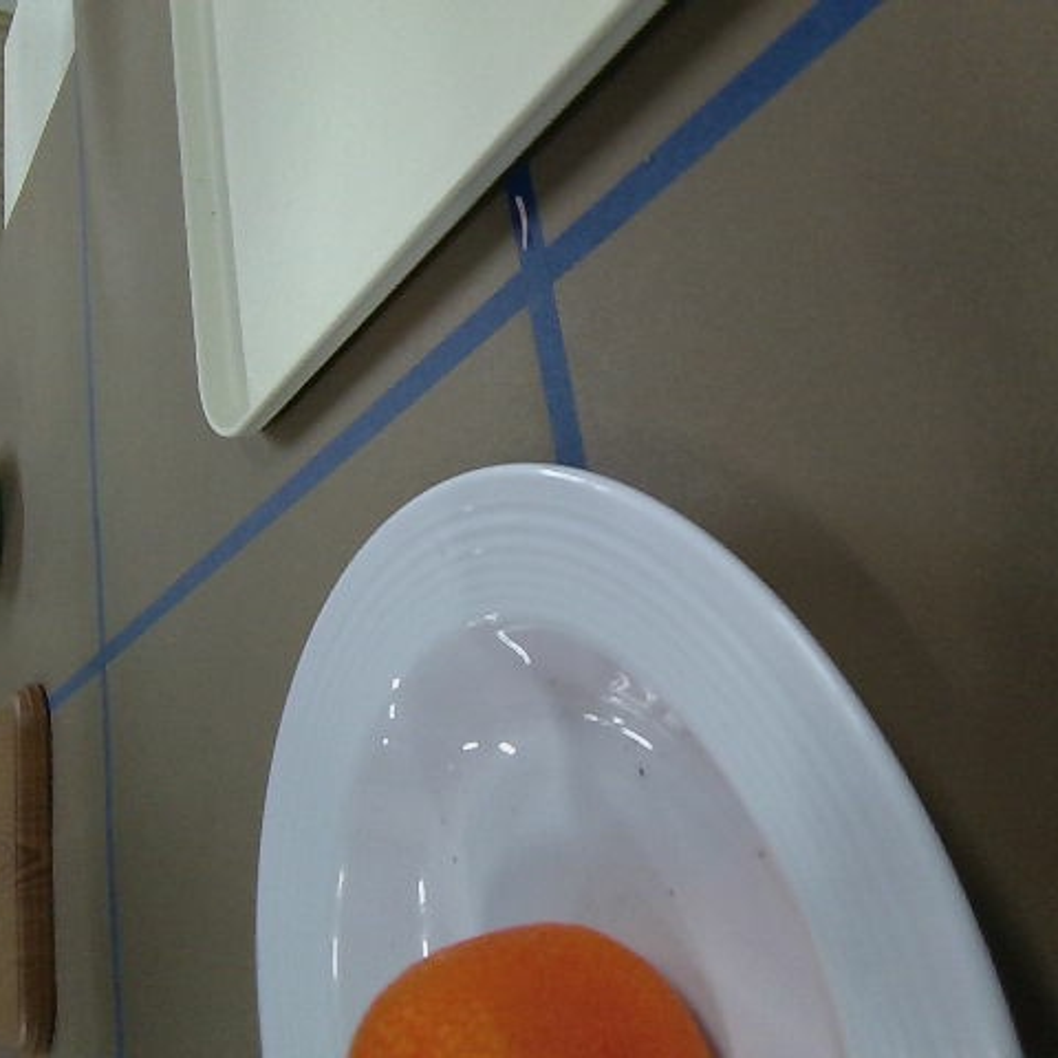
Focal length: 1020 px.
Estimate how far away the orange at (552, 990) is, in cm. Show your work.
Physical span ~ 5.5 cm
Edge pixels: (384, 990), (673, 990)
Span in the image = 673 - 384 = 289 px
Depth = focal length * physical span / span in the image = 1020 * 5.5 / 289 = 19.4 cm
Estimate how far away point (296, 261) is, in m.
0.359
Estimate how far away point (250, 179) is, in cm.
39.8
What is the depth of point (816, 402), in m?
0.185
